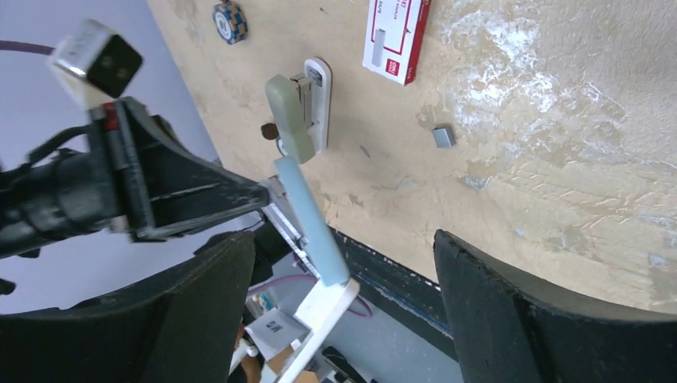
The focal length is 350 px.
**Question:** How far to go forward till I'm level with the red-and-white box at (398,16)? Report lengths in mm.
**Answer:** Moving straight along its axis, the tool tip reaches the level of the red-and-white box at (398,16) after 143 mm.

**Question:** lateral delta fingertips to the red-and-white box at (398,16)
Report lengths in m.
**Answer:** To be in line with the red-and-white box at (398,16), the fingertips should slide 0.035 m to the right.

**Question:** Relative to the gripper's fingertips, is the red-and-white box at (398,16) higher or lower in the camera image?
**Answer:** In the camera image, the red-and-white box at (398,16) appears higher than the gripper's fingertips.

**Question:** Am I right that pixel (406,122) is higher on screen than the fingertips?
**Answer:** Yes.

